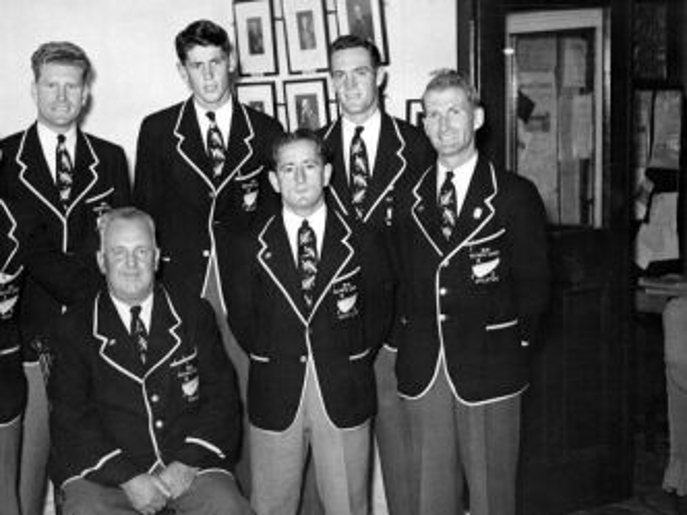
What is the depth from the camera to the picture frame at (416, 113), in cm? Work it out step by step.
Opposite edges: (418, 99), (418, 128)
Real size across the line of sight ≈ 9.6 cm
Apparent size = 128 - 99 = 29 px
Focal length ≈ 1320 px
Depth = focal length * real size / apparent size = 1320 * 9.6 / 29 = 437.0 cm
